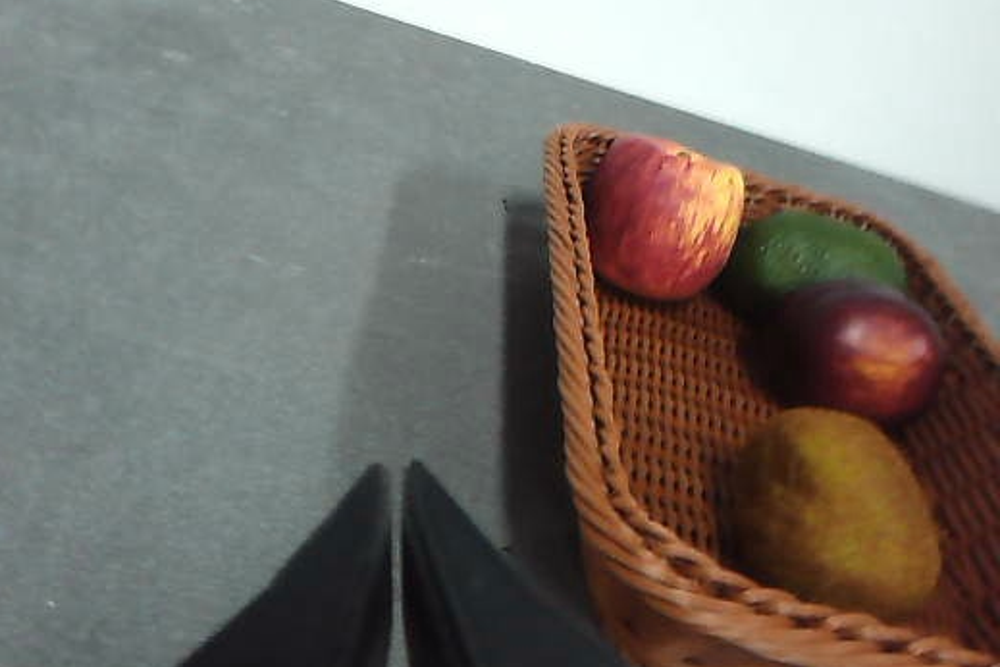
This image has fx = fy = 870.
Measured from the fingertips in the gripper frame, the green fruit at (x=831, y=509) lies 13 cm to the right, 8 cm down and 11 cm forward.
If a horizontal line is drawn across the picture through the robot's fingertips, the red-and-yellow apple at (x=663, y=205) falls above it.
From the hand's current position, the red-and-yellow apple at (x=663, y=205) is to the right.
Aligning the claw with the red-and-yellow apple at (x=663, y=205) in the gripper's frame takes 11 cm to the right and 3 cm down.
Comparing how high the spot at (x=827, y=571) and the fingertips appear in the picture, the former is lower.
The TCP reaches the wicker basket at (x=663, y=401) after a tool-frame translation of 11 cm to the right, 10 cm down and 21 cm forward.
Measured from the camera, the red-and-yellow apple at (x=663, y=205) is 38 cm away.
